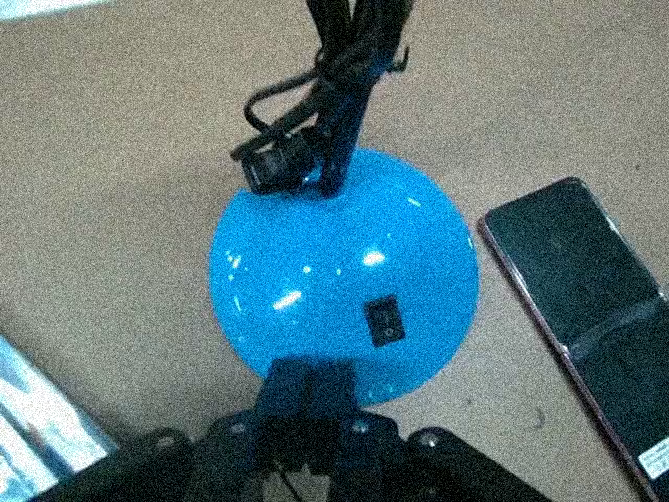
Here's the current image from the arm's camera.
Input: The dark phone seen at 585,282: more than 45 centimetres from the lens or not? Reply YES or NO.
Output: NO
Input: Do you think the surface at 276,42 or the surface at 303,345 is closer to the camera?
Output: The surface at 303,345
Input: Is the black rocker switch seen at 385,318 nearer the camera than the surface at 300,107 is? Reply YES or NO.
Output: NO
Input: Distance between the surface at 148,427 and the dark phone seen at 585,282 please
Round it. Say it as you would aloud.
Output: Twenty-three centimetres
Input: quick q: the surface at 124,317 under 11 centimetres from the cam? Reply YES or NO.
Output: NO
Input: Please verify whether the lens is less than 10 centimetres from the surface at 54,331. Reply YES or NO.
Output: NO
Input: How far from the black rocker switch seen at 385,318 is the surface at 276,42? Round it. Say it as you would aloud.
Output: Twenty centimetres
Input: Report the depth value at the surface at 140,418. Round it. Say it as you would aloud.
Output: Eighteen centimetres
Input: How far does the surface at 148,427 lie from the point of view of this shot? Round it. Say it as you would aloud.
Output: Eighteen centimetres
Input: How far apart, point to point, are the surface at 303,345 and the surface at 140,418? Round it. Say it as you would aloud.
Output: Eight centimetres
